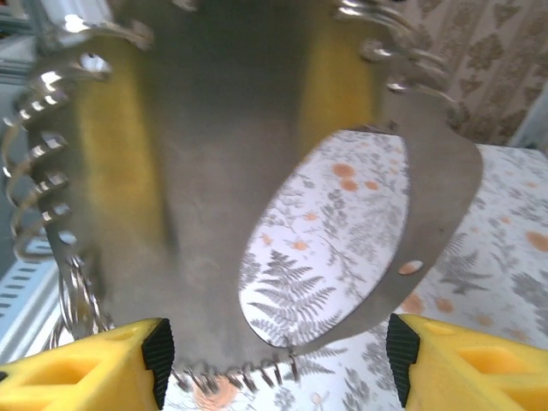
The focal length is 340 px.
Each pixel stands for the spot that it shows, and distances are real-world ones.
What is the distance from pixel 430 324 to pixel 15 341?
376 mm

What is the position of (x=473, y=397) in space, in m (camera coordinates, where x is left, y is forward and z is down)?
(-0.033, 0.056, 0.033)

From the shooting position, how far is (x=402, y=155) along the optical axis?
0.629m

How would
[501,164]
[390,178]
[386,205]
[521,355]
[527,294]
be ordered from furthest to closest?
[501,164] → [390,178] → [386,205] → [527,294] → [521,355]

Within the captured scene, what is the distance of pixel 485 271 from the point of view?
428mm

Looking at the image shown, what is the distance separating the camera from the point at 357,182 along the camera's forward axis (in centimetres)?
54.7

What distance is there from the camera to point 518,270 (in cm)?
43.4

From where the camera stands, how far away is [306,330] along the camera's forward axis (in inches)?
13.58

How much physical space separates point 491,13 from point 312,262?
579 mm

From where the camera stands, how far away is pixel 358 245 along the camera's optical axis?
0.441 m

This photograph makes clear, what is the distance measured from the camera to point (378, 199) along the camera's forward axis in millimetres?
520

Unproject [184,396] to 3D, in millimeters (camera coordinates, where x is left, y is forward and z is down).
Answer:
(80, 288, 166)

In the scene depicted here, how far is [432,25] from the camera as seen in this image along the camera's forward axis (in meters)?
0.620

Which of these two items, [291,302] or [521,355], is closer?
[521,355]

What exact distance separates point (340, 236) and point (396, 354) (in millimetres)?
366

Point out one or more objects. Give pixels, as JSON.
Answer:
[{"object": "keyring", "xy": [441, 214]}]

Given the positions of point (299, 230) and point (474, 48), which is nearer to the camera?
point (299, 230)
